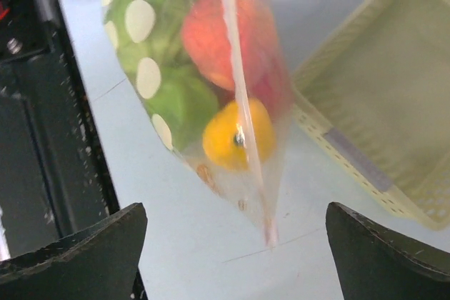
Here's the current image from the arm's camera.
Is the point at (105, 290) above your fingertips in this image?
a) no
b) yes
a

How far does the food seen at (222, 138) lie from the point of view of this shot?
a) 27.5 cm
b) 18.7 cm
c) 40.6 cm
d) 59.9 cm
b

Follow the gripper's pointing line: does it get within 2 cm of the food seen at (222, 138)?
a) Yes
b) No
a

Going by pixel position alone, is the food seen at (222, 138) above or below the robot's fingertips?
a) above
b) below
a

